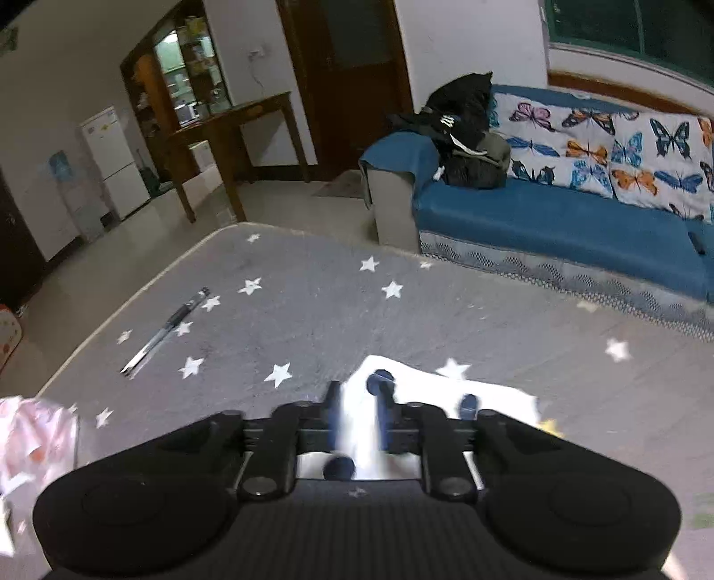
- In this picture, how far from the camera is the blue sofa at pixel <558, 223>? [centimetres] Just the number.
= 91.6
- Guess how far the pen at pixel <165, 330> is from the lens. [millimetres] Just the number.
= 346
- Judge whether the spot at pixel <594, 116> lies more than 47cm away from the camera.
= yes
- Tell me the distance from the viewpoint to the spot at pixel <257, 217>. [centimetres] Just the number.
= 230.9
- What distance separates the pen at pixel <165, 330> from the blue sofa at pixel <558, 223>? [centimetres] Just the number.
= 109.8
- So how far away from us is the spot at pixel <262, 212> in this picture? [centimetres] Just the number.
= 234.4
